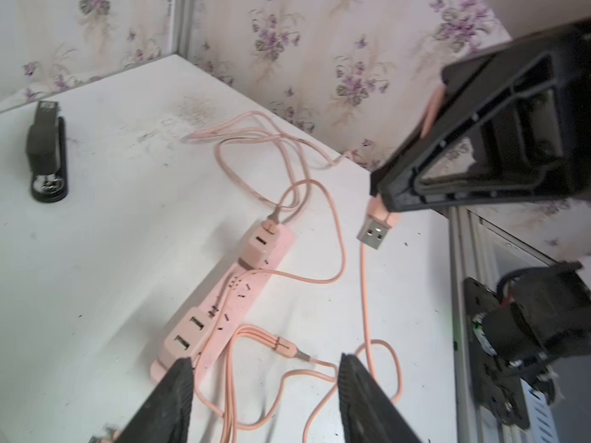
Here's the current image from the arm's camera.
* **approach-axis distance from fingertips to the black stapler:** 0.243 m.
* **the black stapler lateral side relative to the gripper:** Left.
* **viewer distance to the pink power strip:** 0.328 m.
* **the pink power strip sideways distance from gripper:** 0.022 m left.
